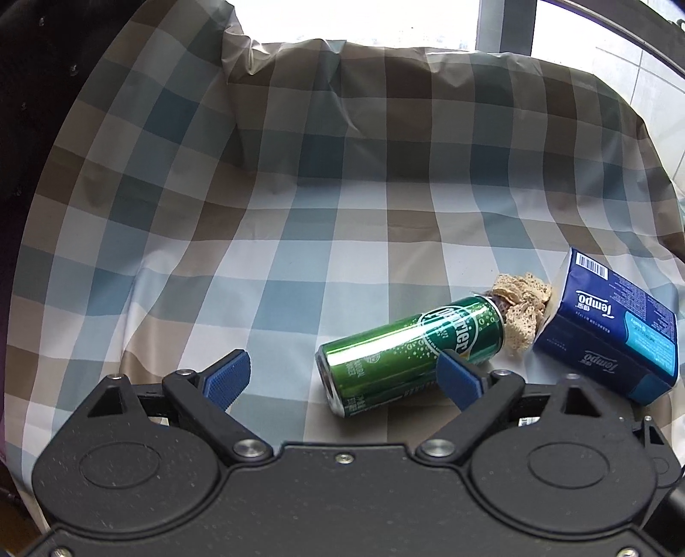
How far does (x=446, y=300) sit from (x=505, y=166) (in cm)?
25.9

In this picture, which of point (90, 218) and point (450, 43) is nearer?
point (90, 218)

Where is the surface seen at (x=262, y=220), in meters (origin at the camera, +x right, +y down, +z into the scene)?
(-0.106, -0.076, 0.394)

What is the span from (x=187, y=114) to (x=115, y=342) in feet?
0.98

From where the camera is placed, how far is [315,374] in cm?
25.2

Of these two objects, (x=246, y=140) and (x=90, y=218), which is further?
(x=246, y=140)

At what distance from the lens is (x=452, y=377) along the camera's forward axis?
0.382 ft

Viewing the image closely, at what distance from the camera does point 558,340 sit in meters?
0.23

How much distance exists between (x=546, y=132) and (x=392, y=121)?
0.784ft

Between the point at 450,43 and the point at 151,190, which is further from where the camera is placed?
the point at 450,43

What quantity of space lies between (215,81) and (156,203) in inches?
7.23

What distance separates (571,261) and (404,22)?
563 millimetres

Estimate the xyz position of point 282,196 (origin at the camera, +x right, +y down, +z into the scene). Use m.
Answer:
(-0.087, -0.114, 0.424)

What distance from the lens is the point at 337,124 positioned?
1.301 feet

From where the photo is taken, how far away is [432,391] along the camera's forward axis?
235mm

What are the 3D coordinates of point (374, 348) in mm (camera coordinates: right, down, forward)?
(19, 46, 210)

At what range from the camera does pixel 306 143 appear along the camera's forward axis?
407mm

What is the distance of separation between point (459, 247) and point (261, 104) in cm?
31.3

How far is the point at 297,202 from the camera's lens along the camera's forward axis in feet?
1.36

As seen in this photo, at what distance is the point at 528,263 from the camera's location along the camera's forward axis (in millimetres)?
327

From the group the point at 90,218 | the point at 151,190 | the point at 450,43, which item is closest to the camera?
the point at 90,218

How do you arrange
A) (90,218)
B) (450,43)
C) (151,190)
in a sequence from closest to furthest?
(90,218) → (151,190) → (450,43)

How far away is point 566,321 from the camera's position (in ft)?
0.71
